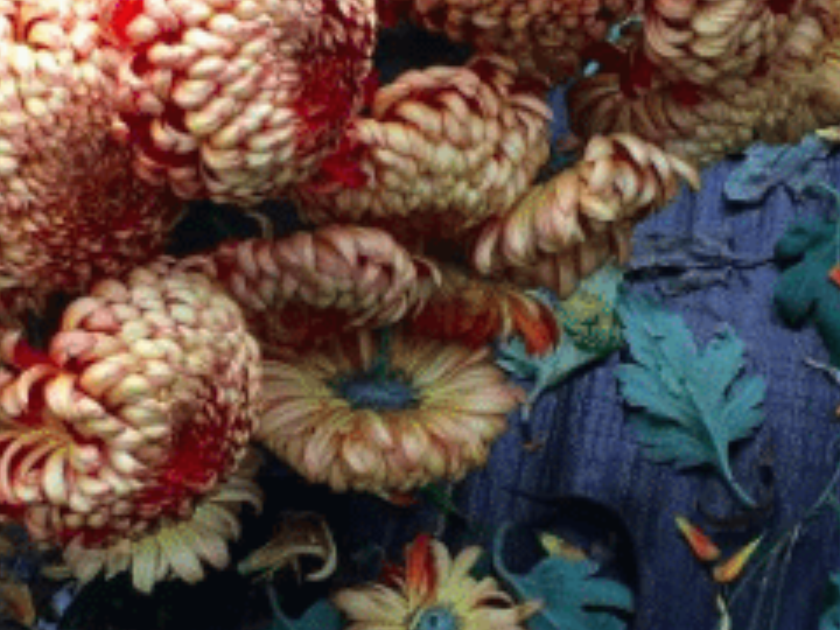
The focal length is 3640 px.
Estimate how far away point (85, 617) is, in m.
1.683
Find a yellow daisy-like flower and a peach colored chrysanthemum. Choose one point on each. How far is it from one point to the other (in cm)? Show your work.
Yellow daisy-like flower: pixel (383, 411), depth: about 143.8 cm
Peach colored chrysanthemum: pixel (29, 138), depth: about 125.7 cm
Gap in the image plane: about 15.2 cm
Depth gap = 143.8 - 125.7 = 18.1 cm
Distance = sqrt(gap in the image plane^2 + depth gap^2) = sqrt(15.2^2 + 18.1^2) = 23.6 cm
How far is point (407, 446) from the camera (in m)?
1.417
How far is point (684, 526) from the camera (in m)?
1.763
